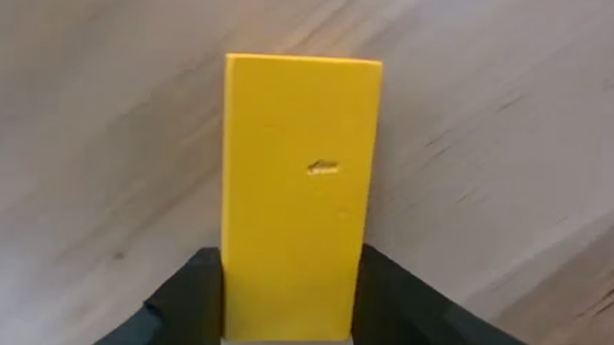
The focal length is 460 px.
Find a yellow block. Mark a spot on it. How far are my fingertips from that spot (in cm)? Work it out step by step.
Where the fingertips would meet: at (286, 271), depth: about 11.0 cm
Yellow block: at (300, 195), depth: about 8.9 cm
Ahead = object depth - fingertip depth = 8.9 - 11.0 = -2.1 cm
Right of the fingertips: about 0.1 cm
Down from the fingertips: about -1.8 cm
Distance = sqrt(ahead^2 + right^2 + down^2) = sqrt((-2.1)^2 + 0.1^2 + (-1.8)^2) = 2.8 cm
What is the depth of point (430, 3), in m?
0.094
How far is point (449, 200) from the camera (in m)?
0.107
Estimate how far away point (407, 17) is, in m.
0.095
